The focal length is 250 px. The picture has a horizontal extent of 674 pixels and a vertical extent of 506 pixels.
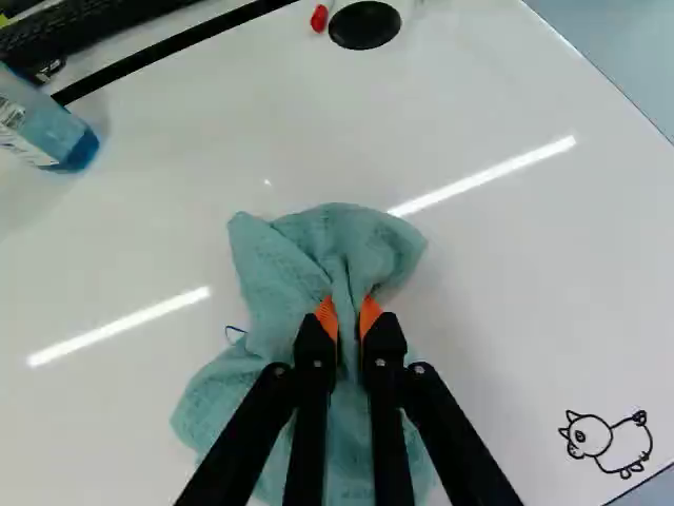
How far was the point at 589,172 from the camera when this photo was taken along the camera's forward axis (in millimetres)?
225

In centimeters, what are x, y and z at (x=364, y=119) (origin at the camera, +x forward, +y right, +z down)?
(26.6, 2.0, -15.1)

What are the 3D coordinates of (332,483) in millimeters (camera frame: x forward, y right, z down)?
(153, -9, 137)

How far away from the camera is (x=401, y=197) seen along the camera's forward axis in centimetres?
23.6

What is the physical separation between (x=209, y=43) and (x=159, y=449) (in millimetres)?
458

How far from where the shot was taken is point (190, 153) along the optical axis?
276 millimetres

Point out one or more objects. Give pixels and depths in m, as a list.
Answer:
- green towel (286, 283): 0.190 m
- doodle (610, 442): 0.167 m

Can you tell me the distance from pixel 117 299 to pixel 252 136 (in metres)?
0.210

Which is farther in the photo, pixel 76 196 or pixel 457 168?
pixel 76 196

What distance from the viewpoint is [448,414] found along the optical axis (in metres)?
0.101

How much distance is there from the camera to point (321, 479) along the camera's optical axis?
82 millimetres

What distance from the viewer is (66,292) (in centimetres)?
24.0

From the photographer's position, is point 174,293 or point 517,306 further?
point 174,293

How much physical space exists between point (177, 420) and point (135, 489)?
0.233 ft

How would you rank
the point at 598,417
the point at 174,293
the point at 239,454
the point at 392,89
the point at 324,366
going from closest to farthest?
1. the point at 239,454
2. the point at 324,366
3. the point at 598,417
4. the point at 174,293
5. the point at 392,89

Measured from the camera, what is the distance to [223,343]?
21.2cm

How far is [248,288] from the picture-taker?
19.5 centimetres

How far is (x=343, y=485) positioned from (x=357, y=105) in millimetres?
330
